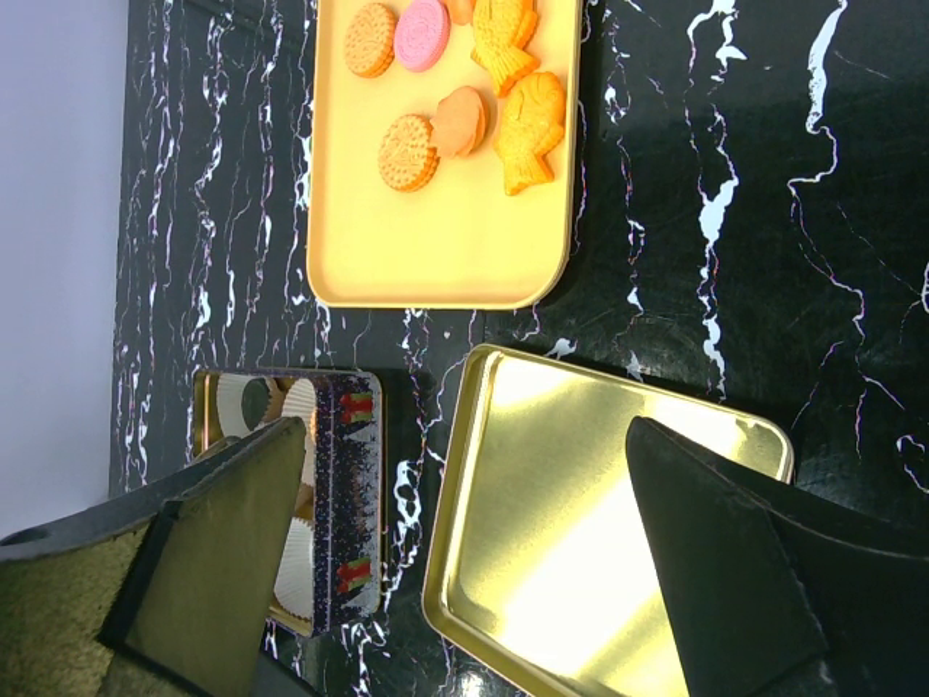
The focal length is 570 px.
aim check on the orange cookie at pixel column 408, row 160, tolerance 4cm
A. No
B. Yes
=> A
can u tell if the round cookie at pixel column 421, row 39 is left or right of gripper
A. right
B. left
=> B
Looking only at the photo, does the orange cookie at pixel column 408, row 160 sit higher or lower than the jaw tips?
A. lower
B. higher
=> B
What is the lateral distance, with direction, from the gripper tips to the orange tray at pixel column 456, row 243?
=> left: 0.6cm
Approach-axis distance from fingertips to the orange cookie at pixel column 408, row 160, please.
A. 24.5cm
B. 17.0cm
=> A
